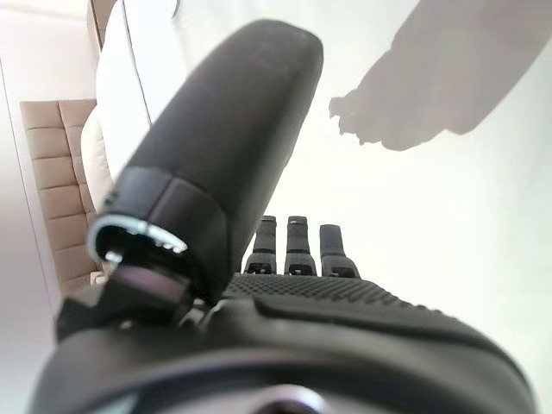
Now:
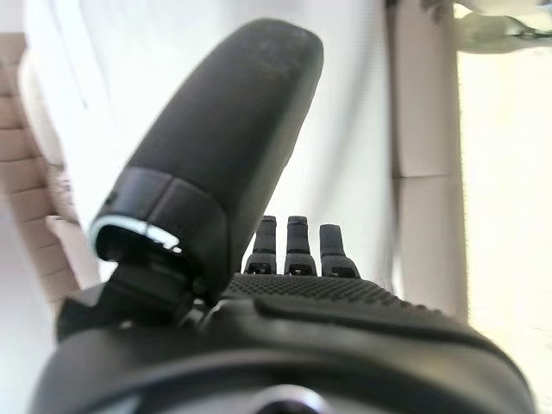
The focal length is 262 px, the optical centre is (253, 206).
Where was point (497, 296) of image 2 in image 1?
out of view
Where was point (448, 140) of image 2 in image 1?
out of view
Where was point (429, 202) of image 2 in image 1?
out of view
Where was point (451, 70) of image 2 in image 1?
out of view
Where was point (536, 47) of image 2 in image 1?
out of view
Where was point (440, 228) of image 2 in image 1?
out of view
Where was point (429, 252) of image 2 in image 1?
out of view
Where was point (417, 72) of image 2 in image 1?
out of view
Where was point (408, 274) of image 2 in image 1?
out of view
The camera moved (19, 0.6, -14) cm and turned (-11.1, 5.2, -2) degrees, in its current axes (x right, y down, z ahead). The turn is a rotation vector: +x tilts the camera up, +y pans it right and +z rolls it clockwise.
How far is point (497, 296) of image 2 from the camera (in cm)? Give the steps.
Match in image 1: out of view, so can't triangulate
Estimated depth: about 60.1 cm
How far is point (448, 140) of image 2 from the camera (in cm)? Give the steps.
Match in image 1: out of view, so can't triangulate
Estimated depth: about 39.4 cm
